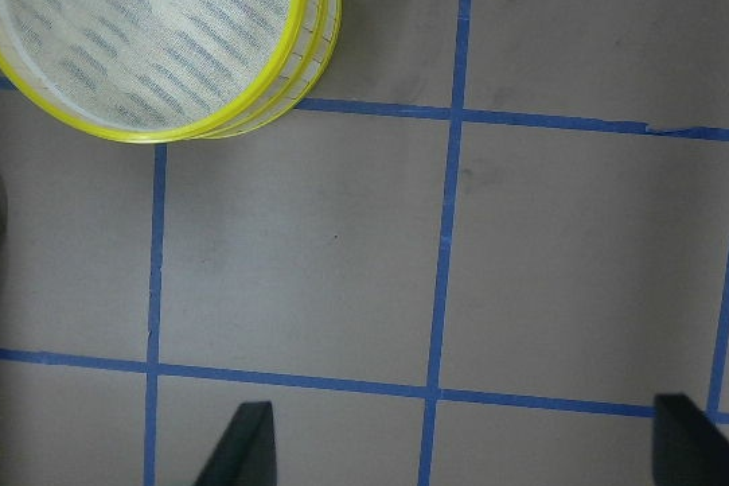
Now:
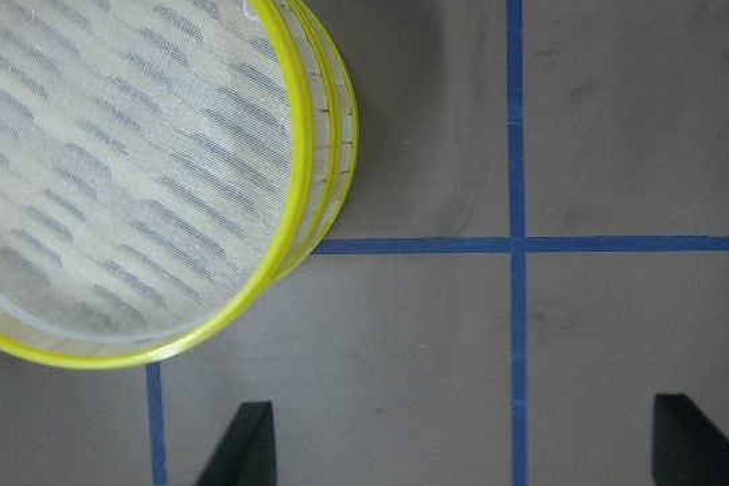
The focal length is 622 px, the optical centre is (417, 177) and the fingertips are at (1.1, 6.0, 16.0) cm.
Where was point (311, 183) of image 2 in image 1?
[301, 25]
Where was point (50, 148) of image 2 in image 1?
out of view
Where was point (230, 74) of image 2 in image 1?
out of view
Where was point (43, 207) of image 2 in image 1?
[97, 30]
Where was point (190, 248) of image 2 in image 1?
[206, 70]
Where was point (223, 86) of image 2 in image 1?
out of view
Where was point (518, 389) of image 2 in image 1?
[446, 228]
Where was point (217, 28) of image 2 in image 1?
out of view
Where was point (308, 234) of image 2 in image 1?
[294, 75]
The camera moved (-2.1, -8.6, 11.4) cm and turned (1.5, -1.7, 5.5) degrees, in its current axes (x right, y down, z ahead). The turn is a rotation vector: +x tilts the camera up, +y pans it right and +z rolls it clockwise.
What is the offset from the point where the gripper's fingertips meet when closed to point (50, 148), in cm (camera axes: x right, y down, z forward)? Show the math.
In image 1: out of view, so can't triangulate
Depth ≈ 32.1 cm
Right of the camera = (x - centre x) * depth / focal length = (50 - 417) * 32.1 / 622 = -18.9 cm
Down from the camera = (y - centre y) * depth / focal length = (148 - 177) * 32.1 / 622 = -1.5 cm
Offset = (right, down, depth) - fingertips = (-18.9, -1.5, 32.1) - (1.1, 6.0, 16.0) = (-20.0, -7.5, 16.1) cm
Between the fingers? no
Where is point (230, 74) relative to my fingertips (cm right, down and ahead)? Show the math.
In image 1: out of view, so can't triangulate
Depth ≈ 30.8 cm
Right of the camera = (x - centre x) * depth / focal length = (230 - 417) * 30.8 / 622 = -9.3 cm
Down from the camera = (y - centre y) * depth / focal length = (74 - 177) * 30.8 / 622 = -5.1 cm
Offset = (right, down, depth) - fingertips = (-9.3, -5.1, 30.8) - (1.1, 6.0, 16.0) = (-10.4, -11.1, 14.8) cm
Between the fingers? no
